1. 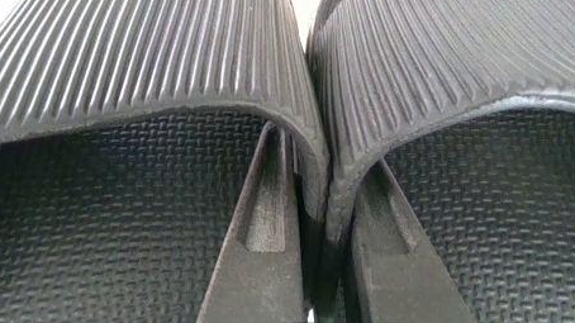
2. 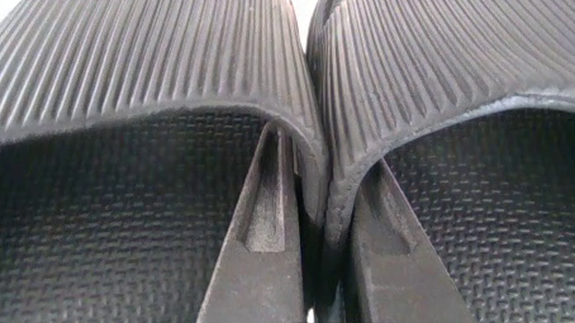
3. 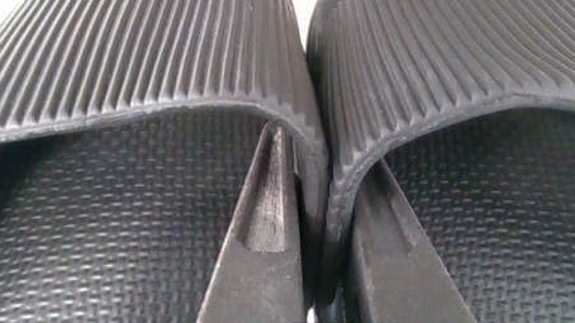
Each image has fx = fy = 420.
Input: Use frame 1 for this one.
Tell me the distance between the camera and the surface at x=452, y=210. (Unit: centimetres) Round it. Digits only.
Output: 11
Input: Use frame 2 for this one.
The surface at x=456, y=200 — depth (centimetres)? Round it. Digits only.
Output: 12
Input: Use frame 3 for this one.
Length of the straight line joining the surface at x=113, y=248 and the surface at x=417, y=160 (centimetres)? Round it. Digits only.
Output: 10
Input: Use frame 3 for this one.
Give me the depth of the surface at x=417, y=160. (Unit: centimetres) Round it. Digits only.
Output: 14
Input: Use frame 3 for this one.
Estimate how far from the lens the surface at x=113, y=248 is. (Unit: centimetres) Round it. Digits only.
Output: 13
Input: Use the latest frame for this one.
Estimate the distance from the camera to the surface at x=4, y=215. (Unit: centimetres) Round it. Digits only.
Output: 13
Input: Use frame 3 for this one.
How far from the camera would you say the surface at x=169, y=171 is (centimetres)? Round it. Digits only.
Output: 14
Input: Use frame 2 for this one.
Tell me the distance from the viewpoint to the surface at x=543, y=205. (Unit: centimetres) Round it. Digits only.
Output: 11
